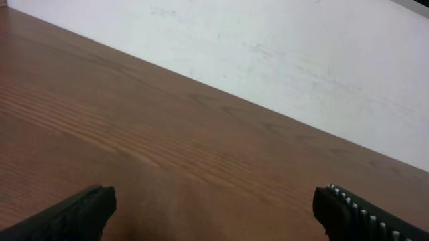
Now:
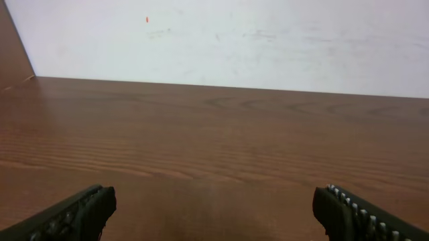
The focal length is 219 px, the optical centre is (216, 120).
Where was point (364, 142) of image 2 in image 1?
[320, 175]
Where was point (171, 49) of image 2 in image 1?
[169, 32]
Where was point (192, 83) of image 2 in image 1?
[180, 72]
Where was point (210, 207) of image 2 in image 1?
[170, 200]
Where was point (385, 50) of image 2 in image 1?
[358, 100]
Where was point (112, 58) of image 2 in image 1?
[104, 19]
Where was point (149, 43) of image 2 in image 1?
[150, 18]
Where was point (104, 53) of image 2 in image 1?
[97, 10]
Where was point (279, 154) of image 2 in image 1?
[246, 166]
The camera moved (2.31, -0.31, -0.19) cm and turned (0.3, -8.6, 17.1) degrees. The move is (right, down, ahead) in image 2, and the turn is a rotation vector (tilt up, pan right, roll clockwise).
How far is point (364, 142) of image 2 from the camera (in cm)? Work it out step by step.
Same point in image 1: (320, 175)
Lens distortion: small
With the camera's turn undone = (320, 175) rotated by (-0.3, 8.6, -17.1) degrees = (377, 140)
Parallax in x = 377 - 364 = 13 px
Pixels from centre = 377 - 216 = 161 px
Depth = (focal length * move right - pixels from centre * move ahead) / parallax = (219 * 2.31 - 161 * (-0.19)) / 13 = (505.89 - (-30.59)) / 13 = 536.48 / 13 = 41.3 cm
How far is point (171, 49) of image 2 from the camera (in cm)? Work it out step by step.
Same point in image 1: (169, 32)
Lens distortion: small
With the camera's turn undone = (169, 32) rotated by (-0.3, 8.6, -17.1) degrees = (179, 48)
Parallax in x = 179 - 171 = 8 px, too small to triangulate
Estimated depth ~ 58.1 cm
